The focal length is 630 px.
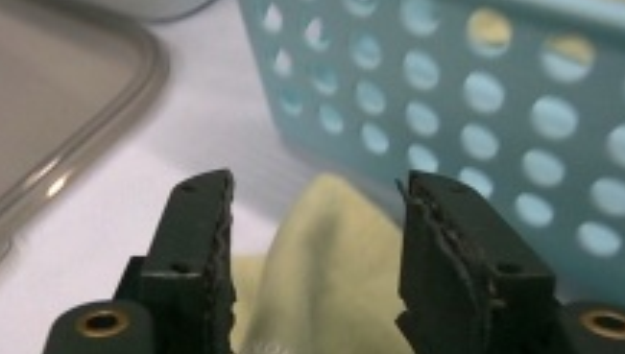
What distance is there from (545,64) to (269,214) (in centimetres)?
9.4

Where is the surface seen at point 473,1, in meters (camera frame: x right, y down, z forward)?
(0.029, -0.032, 0.116)

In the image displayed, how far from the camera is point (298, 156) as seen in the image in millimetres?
202

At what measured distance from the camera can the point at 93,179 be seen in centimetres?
20.6

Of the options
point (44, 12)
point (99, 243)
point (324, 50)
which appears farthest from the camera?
point (44, 12)

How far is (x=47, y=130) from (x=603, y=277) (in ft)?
0.606

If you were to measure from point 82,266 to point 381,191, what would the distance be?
92 millimetres

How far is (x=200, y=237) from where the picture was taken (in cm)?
8.1

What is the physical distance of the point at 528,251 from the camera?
3.05 inches

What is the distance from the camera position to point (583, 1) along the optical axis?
10.4 centimetres

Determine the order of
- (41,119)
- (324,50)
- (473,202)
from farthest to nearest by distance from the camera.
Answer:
(41,119) → (324,50) → (473,202)

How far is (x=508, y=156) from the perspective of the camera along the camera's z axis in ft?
0.470

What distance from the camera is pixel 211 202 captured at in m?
0.092

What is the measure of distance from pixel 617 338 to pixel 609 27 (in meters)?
0.056

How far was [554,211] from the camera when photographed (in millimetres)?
146

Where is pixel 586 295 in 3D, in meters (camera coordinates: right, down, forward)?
(0.066, 0.029, 0.158)

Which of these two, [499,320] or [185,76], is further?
[185,76]

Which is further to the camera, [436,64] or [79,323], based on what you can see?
[436,64]

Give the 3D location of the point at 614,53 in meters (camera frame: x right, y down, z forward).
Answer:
(0.050, -0.021, 0.108)

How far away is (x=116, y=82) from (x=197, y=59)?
3.2 centimetres

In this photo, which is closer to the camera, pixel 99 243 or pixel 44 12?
pixel 99 243

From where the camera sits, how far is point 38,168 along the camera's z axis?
0.683 ft

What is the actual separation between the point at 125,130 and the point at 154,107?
1.4 centimetres
